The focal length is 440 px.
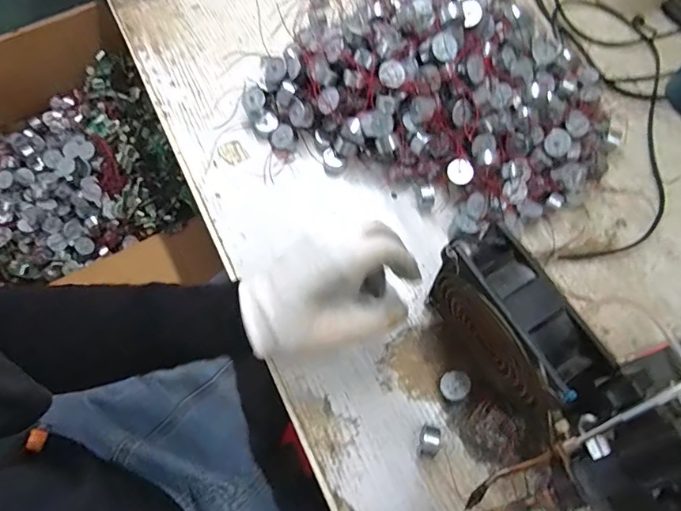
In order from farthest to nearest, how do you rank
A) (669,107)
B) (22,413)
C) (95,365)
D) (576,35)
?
(576,35), (669,107), (95,365), (22,413)

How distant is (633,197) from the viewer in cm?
42.6

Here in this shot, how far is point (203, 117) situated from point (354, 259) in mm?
262

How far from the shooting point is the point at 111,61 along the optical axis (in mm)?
615

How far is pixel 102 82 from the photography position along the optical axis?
0.609 metres

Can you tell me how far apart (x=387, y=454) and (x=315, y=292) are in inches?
5.91

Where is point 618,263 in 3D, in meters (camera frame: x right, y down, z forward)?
(0.262, 0.008, 0.402)

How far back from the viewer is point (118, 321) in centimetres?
36.2

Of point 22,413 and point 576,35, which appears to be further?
point 576,35

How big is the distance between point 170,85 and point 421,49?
265mm

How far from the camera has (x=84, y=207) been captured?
2.087 feet

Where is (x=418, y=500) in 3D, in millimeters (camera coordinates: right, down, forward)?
(61, 190, 341)

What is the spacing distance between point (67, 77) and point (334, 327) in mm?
578

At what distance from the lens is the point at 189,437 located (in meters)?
0.444

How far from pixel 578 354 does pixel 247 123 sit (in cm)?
36.8

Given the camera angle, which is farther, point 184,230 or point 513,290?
point 184,230

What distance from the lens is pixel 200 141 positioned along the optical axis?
1.513ft

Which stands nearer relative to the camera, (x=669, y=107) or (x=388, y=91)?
(x=388, y=91)

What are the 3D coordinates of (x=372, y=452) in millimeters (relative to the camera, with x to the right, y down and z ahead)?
(26, 156, 352)

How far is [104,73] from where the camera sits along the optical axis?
0.622 metres

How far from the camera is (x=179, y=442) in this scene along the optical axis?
1.442 feet

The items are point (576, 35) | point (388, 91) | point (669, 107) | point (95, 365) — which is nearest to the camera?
point (95, 365)

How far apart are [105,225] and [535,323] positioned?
1.884 ft
